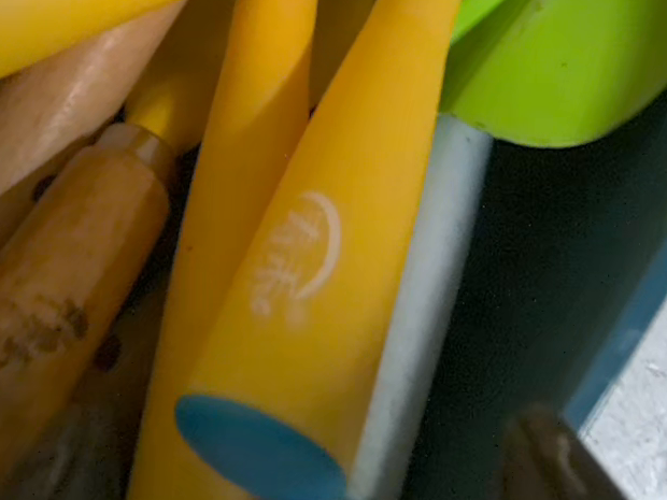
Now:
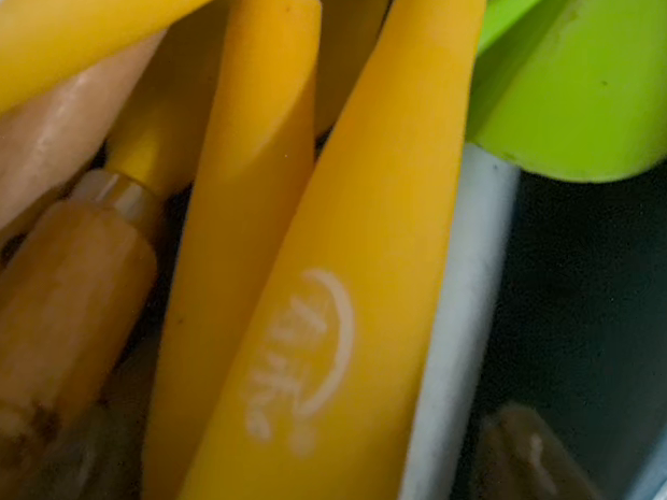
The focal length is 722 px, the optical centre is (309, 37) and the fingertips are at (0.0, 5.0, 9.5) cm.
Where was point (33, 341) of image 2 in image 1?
[67, 253]
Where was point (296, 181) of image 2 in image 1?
[293, 134]
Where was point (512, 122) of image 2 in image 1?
[482, 95]
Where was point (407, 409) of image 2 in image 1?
[383, 322]
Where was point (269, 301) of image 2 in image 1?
[270, 218]
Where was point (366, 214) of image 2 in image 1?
[354, 153]
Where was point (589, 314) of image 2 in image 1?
[547, 267]
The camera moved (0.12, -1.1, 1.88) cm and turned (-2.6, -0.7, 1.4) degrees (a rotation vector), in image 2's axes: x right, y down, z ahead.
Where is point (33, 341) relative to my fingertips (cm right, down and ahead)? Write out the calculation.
In image 1: (67, 253)
Lens distortion: small
With the camera's turn undone = (67, 253) rotated by (2.6, 0.7, -1.4) degrees = (85, 223)
Disparity in y = 223 - 341 = -118 px
Pixels from centre = 223 - 37 = 186 px
Depth = (focal length * move down - pixels from centre * move ahead) / disparity = (722 * (-1.1) - 186 * 1.88) / (-118) = (-794.2 - 349.68) / (-118) = -1143.88 / (-118) = 9.7 cm
Right of the camera: about -3.7 cm
Down from the camera: about 3.8 cm
From the fingertips = (right, down, depth) - fingertips = (-3.7, 3.8, 9.7) - (0.0, 5.0, 9.5) = (-3.7, -1.2, 0.2) cm
Would the fingertips close on that exact spot? maybe
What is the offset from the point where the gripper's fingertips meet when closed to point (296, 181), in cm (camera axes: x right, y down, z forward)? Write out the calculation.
In image 1: (293, 134)
Lens distortion: small
With the camera's turn undone = (293, 134) rotated by (2.6, 0.7, -1.4) degrees = (304, 101)
Disparity in y = 101 - 181 = -80 px
Pixels from centre = 101 - 37 = 64 px
Depth = (focal length * move down - pixels from centre * move ahead) / disparity = (722 * (-1.1) - 64 * 1.88) / (-80) = (-794.2 - 120.32) / (-80) = -914.52 / (-80) = 11.4 cm
Right of the camera: about -0.2 cm
Down from the camera: about 2.1 cm
From the fingertips = (right, down, depth) - fingertips = (-0.2, 2.1, 11.4) - (0.0, 5.0, 9.5) = (-0.2, -2.9, 1.9) cm
Would the fingertips close on that exact spot? no
